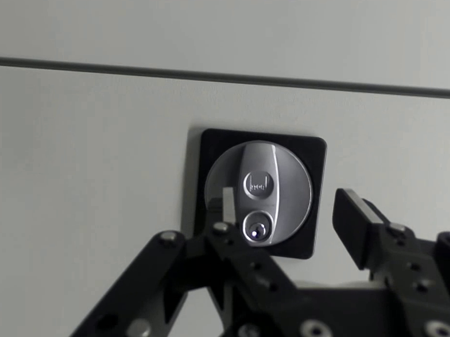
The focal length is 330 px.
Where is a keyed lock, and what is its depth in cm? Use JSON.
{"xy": [259, 186], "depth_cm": 22.1}
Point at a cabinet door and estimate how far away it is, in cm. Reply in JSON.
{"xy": [62, 177], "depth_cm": 24.6}
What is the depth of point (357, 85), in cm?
23.0
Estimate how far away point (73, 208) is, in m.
0.25
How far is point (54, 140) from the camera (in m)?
0.24
